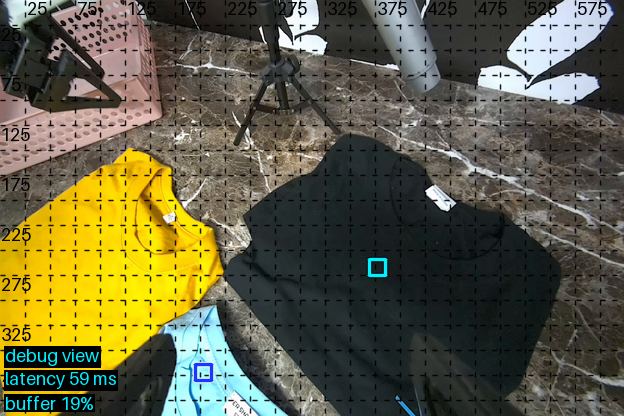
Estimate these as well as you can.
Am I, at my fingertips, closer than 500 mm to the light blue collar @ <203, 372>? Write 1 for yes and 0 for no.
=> 1
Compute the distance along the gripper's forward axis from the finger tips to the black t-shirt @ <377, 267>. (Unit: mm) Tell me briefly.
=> 154 mm from the fingertips.
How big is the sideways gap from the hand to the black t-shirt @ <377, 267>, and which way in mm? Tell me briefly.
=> Looks like 99 mm to the right.
